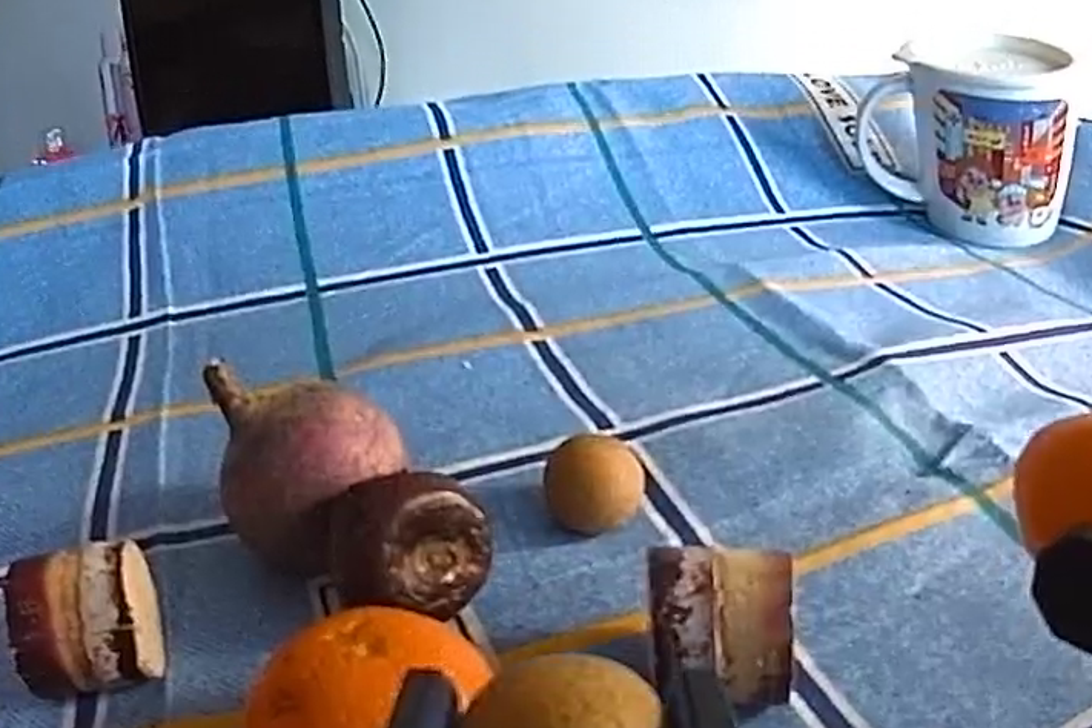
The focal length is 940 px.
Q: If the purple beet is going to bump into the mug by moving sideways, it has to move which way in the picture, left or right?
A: right
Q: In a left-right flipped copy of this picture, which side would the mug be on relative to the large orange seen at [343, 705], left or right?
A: left
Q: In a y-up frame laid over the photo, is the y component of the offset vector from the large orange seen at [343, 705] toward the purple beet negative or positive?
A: positive
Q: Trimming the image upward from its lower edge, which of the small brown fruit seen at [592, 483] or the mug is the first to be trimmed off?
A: the small brown fruit
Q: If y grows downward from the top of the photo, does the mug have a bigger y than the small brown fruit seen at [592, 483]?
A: no
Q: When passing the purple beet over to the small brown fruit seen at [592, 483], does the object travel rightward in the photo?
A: yes
